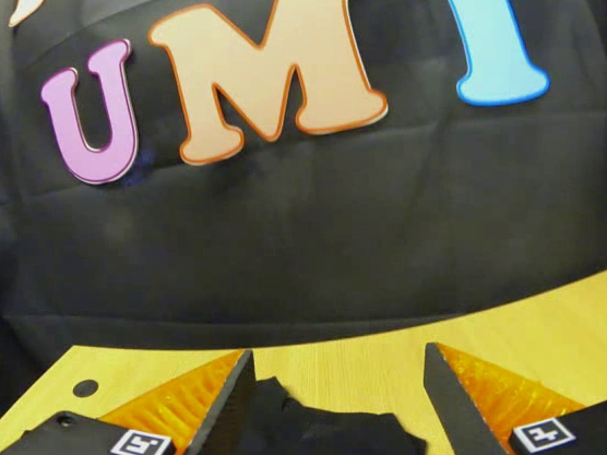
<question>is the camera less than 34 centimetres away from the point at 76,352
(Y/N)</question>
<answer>N</answer>
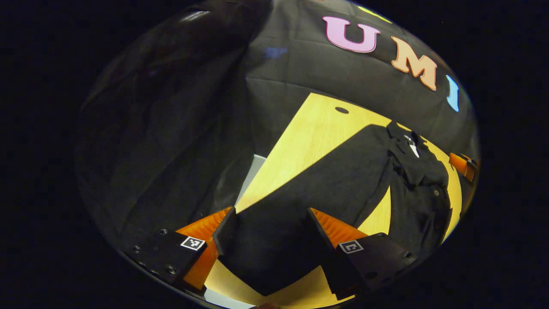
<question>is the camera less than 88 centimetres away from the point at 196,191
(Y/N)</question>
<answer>Y</answer>
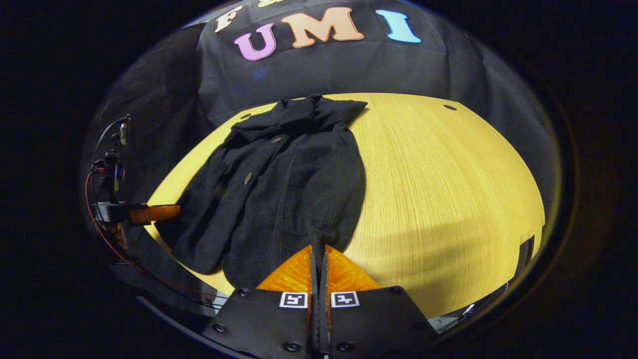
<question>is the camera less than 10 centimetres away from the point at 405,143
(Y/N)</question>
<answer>N</answer>
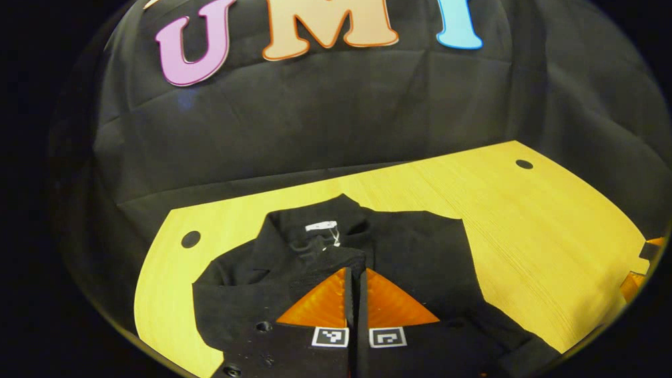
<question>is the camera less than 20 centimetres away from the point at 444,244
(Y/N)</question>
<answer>N</answer>
